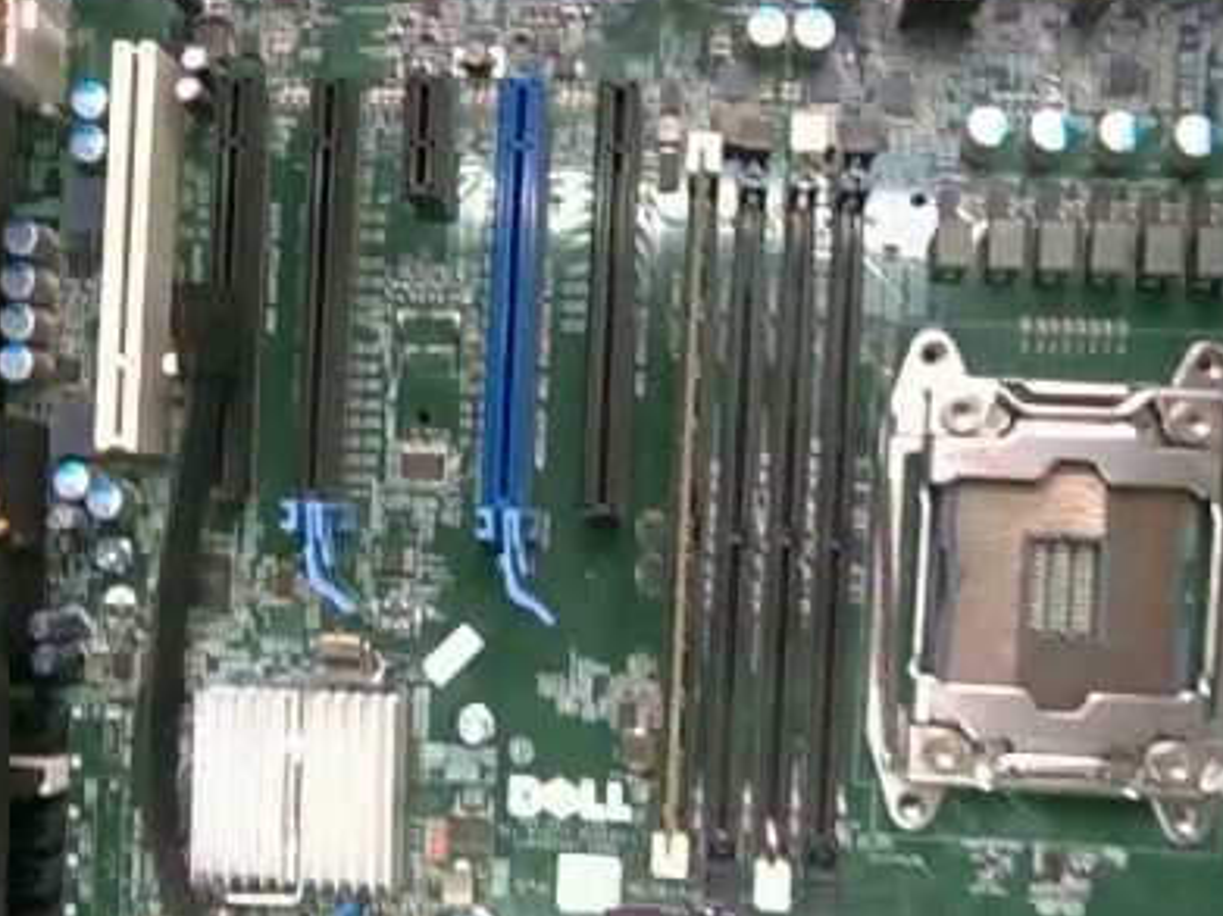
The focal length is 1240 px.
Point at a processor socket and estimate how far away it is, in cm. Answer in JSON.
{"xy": [1065, 539], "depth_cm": 25.5}
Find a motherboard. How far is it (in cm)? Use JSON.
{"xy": [871, 461], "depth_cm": 25.9}
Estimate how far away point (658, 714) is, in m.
0.264
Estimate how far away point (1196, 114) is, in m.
0.253
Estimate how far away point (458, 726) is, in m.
0.266
